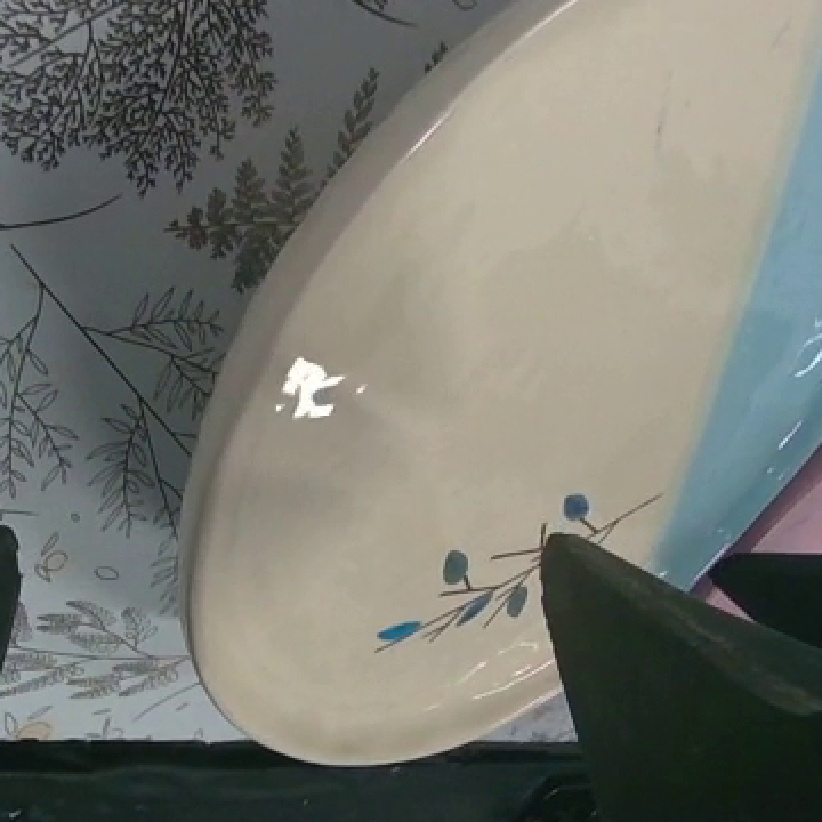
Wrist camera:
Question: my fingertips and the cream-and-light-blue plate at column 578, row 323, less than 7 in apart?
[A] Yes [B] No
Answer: [A] Yes

